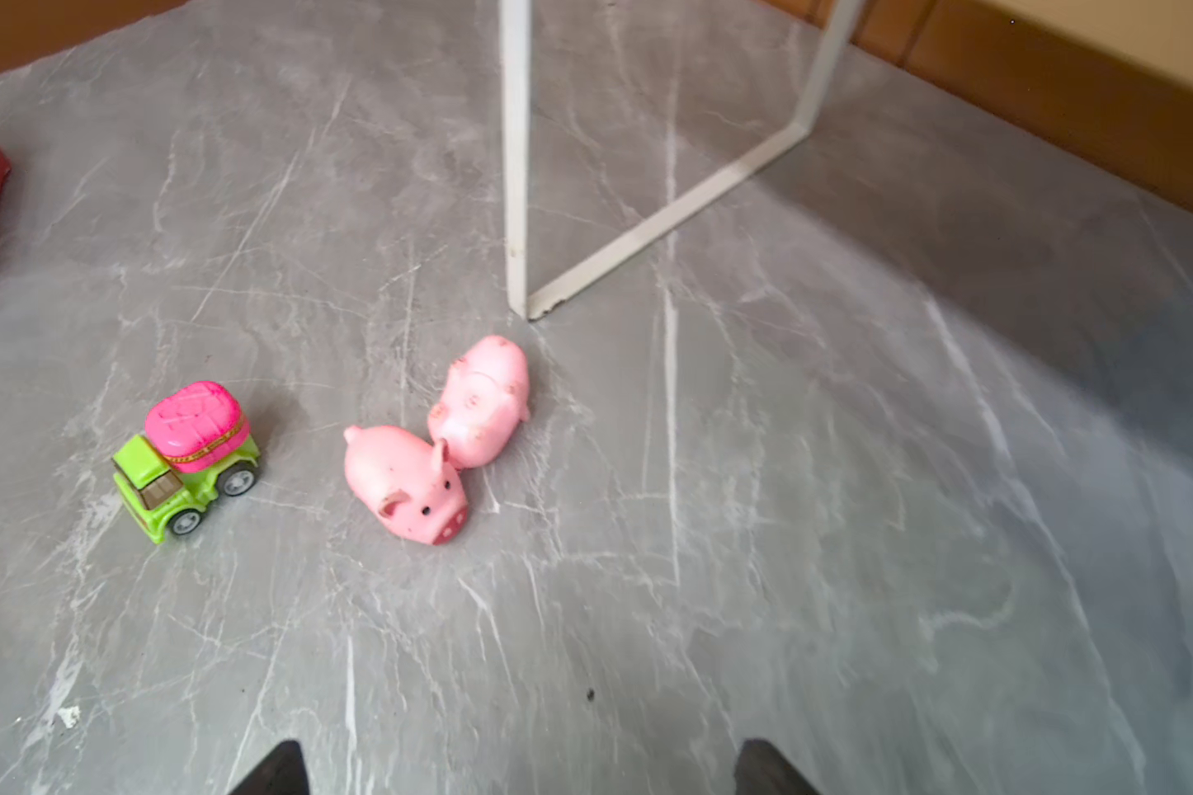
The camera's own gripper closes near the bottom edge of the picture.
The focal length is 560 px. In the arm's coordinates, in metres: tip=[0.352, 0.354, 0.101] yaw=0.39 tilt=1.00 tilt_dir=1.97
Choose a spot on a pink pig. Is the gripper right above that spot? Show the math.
Pink pig: pixel (404, 478)
Spot straight below the gripper: (518, 780)
Error right in the image ≈ -0.038 m
Error up in the image ≈ 0.084 m
Image right, in the arm's axes = (cos(yaw), sin(yaw)) = (cos(0.39), sin(0.39)) = (0.925, 0.380)
Image up, in the arm's axes = (-sin(yaw), cos(yaw)) = (-0.380, 0.925)
Move = error right * image right + error up * image up = -0.038 * (0.925, 0.380) + 0.084 * (-0.380, 0.925) = (-0.067, 0.063) m
New position = tip + move = (0.352, 0.354) + (-0.067, 0.063) = (0.285, 0.417) m
Distance to move = sqrt((-0.067)^2 + 0.063^2) = 0.092 m
Lined up (within 0.02 m)? 0.092 >= 0.02, so no
